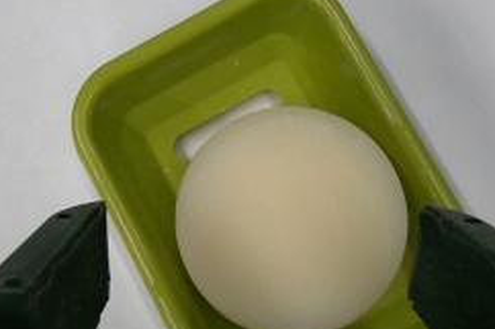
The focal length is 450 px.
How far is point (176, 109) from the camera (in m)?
0.159
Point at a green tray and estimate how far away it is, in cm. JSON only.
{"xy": [121, 105], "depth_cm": 14.8}
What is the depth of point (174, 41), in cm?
13.9
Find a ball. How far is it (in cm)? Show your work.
Location: (291, 221)
Edges: (177, 215), (408, 229)
Span in the image = √((408 − 177)² + (229 − 215)²) = 231 px
Actual span ≈ 6.5 cm
Depth = focal length × actual span / span in the image = 450 × 6.5 / 231 = 12.7 cm
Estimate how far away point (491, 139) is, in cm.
16.0
